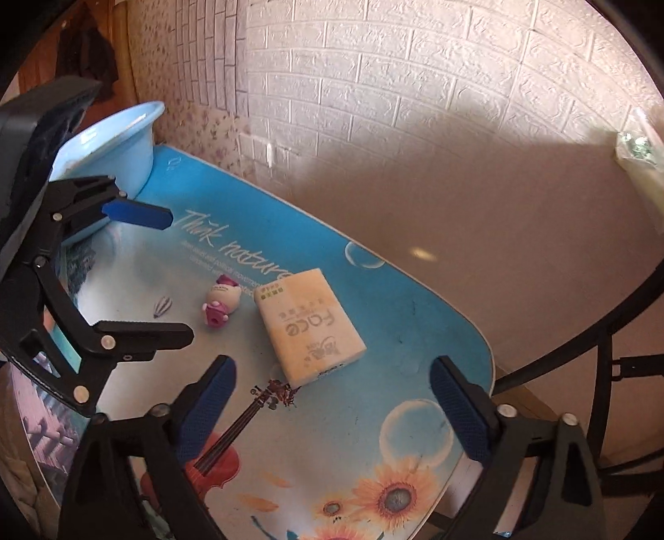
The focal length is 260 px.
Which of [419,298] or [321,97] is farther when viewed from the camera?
[321,97]

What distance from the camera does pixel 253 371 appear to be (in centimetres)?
14.3

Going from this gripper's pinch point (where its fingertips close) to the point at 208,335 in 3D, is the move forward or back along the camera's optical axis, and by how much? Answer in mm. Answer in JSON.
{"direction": "forward", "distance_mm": 23}

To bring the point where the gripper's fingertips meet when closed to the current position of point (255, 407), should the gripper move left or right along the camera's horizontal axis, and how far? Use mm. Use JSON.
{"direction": "left", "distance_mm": 46}

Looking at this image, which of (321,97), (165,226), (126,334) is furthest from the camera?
(321,97)

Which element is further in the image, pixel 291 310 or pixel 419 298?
pixel 419 298

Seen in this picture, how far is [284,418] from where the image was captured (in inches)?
5.08

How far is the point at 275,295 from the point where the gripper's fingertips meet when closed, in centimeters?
5.1

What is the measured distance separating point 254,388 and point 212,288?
6.9 centimetres

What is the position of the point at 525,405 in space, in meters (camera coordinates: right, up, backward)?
(0.671, -0.416, -0.618)

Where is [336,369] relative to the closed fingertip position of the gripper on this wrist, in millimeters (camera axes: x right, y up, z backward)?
(1, -15, -20)

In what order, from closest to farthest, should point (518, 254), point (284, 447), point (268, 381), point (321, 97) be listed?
point (284, 447) < point (268, 381) < point (518, 254) < point (321, 97)

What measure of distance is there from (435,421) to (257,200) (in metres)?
0.243

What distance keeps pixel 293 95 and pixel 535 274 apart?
71.0cm

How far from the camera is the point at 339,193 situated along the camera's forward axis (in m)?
0.655

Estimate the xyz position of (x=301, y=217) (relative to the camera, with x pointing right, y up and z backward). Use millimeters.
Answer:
(-29, 62, -226)

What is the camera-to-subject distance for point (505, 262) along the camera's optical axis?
450mm

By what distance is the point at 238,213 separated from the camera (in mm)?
222

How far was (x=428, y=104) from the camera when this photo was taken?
0.354 m

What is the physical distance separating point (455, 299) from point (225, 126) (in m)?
0.983

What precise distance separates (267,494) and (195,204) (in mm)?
257

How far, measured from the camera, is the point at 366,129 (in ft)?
1.560

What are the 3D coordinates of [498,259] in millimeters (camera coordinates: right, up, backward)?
(355, 55, -459)

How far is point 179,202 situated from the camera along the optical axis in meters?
0.228

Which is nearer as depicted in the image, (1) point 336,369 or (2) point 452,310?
(1) point 336,369

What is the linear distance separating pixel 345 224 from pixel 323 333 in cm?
61.6

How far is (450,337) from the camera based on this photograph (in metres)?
0.171
